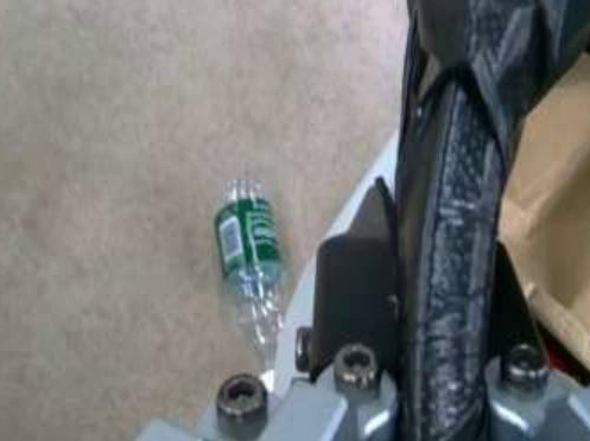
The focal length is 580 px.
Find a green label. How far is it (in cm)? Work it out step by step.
Position in the image: (248, 259)
Edges: (218, 241), (276, 230)
Span in the image = sqrt((276 - 218)^2 + (241 - 230)^2) = 59 px
True span: about 5.8 cm
Distance from the camera = focal length * true span / span in the image = 580 * 5.8 / 59 = 57.0 cm
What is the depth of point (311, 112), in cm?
74.3
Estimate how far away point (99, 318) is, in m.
0.538
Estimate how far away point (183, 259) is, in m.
0.594
